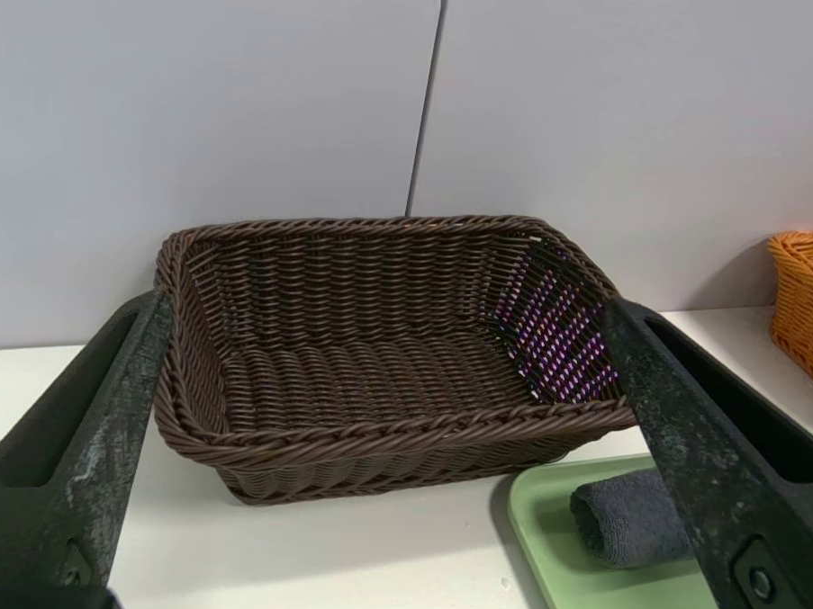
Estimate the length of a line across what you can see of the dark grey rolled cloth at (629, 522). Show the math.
Physical size ≈ 5.0 cm
Endpoints: (617, 476), (641, 567)
Apparent size = √((641 − 617)² + (567 − 476)²) = 94 px
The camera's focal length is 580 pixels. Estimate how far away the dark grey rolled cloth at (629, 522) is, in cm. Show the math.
Depth = focal length × physical size / apparent size = 580 × 5.0 / 94 = 30.9 cm
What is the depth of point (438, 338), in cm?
47.6
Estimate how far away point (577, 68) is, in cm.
38.6
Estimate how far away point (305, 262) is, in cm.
42.4
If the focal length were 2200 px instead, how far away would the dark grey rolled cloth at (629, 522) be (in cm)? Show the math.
Depth = focal length × physical size / apparent size = 2200 × 5.0 / 94 = 117.0 cm
